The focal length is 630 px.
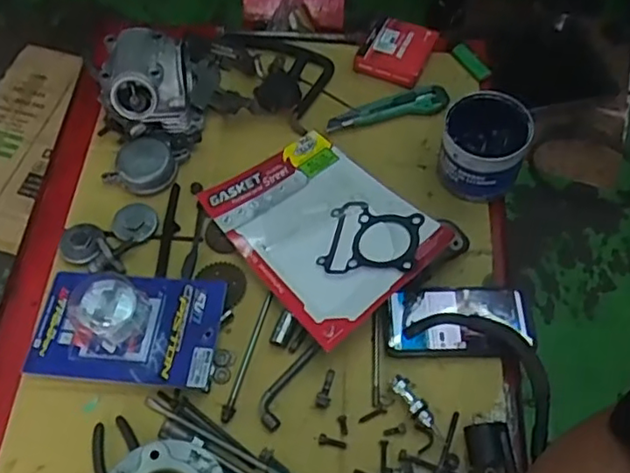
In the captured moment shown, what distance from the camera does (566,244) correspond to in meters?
1.529

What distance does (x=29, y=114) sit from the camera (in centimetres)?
173.7

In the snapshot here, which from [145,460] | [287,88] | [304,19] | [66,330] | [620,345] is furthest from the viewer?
[620,345]

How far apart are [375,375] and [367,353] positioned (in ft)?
0.083

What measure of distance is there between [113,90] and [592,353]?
45.19 inches

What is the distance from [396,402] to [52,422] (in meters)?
0.361

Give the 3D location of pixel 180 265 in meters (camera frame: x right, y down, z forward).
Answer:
(-0.158, 0.034, 0.742)

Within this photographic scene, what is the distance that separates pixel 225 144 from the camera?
0.842 meters

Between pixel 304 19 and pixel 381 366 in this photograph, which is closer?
pixel 381 366

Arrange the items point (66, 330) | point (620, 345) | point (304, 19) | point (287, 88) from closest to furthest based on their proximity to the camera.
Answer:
point (66, 330), point (287, 88), point (304, 19), point (620, 345)

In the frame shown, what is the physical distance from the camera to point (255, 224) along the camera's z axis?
2.527 ft

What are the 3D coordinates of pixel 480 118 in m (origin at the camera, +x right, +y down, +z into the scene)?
(0.204, -0.145, 0.775)

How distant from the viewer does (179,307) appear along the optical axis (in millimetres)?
711

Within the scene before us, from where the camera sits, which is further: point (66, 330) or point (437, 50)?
point (437, 50)

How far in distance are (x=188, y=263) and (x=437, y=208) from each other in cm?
31.7

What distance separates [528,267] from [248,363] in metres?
0.971

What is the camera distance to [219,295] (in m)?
0.718

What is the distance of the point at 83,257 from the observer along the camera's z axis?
0.741 meters

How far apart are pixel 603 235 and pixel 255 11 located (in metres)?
1.057

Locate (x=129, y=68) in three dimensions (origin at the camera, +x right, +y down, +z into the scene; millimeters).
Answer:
(-237, -214, 805)

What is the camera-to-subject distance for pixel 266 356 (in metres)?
0.697

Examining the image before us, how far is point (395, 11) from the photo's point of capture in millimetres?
2005

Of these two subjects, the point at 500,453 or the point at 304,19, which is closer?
the point at 500,453
